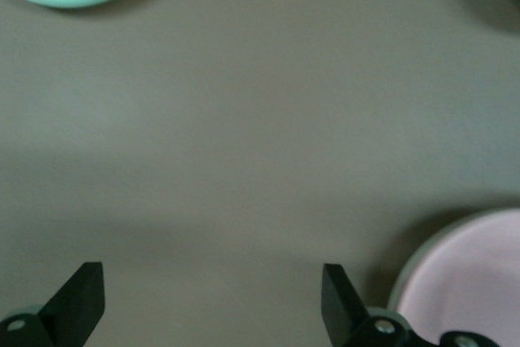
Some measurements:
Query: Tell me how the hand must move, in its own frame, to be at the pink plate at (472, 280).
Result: 7.6 inches to the right / 2.1 inches down / 4.5 inches forward
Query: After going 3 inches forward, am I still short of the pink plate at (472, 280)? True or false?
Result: true
